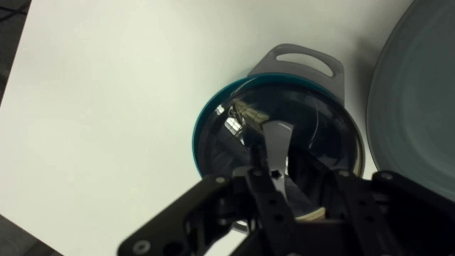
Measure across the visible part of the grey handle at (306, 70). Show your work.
Physical size ≈ 5.2 cm
Edge pixels: (263, 57), (343, 82)
Size in the image = √((343 - 263)² + (82 - 57)²) = 84 px
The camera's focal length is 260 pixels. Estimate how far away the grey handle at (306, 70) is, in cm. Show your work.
Distance from the camera = focal length × physical size / size in the image = 260 × 5.2 / 84 = 16.1 cm
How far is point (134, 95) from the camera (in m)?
0.278
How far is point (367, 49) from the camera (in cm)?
22.5
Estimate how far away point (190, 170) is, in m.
0.299
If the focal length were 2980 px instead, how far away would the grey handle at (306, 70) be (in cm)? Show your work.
Distance from the camera = focal length × physical size / size in the image = 2980 × 5.2 / 84 = 184.5 cm
